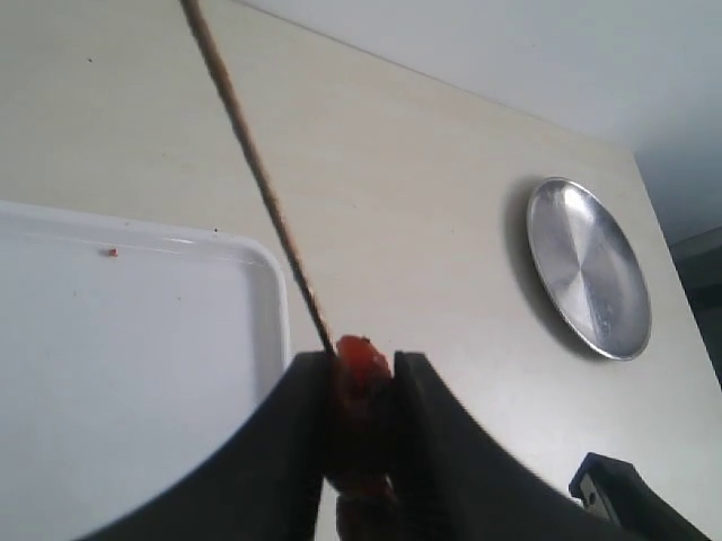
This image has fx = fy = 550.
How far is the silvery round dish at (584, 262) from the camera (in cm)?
56.4
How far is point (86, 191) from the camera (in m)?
0.307
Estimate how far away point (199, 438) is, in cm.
29.1
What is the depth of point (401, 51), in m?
0.533
